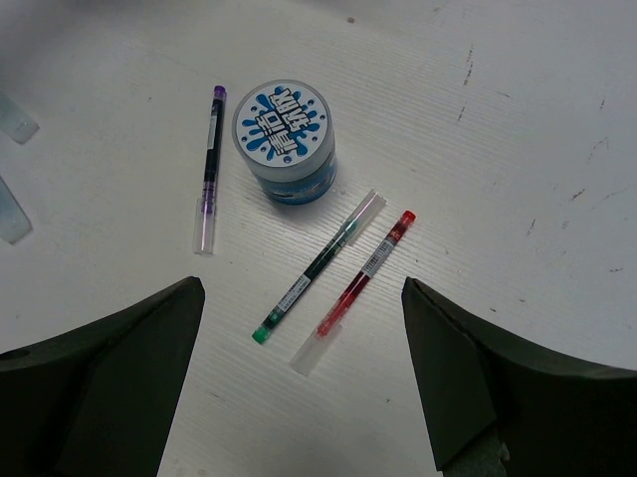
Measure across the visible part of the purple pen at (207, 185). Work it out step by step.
Physical size ≈ 14.2 cm
Edge pixels: (202, 254), (216, 85)
Size in the image = √((216 - 202)² + (254 - 85)²) = 170 px
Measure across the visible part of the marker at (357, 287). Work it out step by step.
Physical size ≈ 14.4 cm
Edge pixels: (297, 371), (411, 212)
Size in the image = √((411 - 297)² + (371 - 212)²) = 196 px
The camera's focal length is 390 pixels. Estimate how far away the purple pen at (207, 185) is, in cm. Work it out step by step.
Distance from the camera = focal length × physical size / size in the image = 390 × 14.2 / 170 = 32.6 cm
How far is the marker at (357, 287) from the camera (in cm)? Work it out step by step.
Distance from the camera = focal length × physical size / size in the image = 390 × 14.4 / 196 = 28.7 cm
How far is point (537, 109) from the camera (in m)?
0.31
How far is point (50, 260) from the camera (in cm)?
31.2
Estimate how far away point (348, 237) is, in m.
0.29
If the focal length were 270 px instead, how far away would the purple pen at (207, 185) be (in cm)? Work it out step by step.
Distance from the camera = focal length × physical size / size in the image = 270 × 14.2 / 170 = 22.6 cm
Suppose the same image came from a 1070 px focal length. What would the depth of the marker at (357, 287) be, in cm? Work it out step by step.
Distance from the camera = focal length × physical size / size in the image = 1070 × 14.4 / 196 = 78.6 cm
